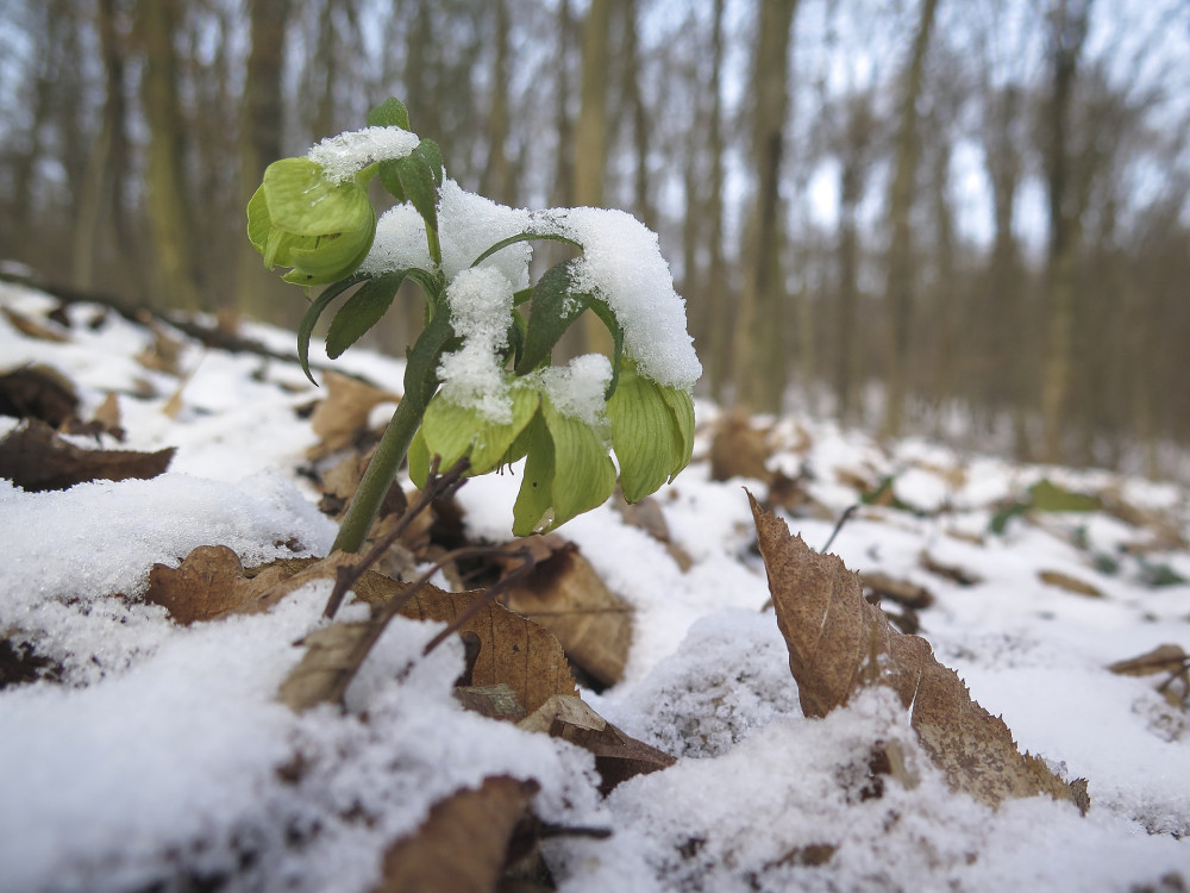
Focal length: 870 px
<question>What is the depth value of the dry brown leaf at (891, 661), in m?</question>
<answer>It's about 0.165m away.</answer>
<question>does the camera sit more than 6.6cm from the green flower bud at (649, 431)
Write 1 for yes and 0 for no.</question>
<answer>1</answer>
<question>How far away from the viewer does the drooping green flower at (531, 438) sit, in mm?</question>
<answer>It's 158mm away.</answer>
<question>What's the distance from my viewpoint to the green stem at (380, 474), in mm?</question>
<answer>The camera is 170mm from the green stem at (380, 474).</answer>
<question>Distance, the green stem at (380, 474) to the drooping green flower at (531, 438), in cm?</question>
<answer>They're about 3.4cm apart.</answer>
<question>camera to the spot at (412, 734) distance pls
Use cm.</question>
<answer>Roughly 13.3cm from the viewpoint.</answer>
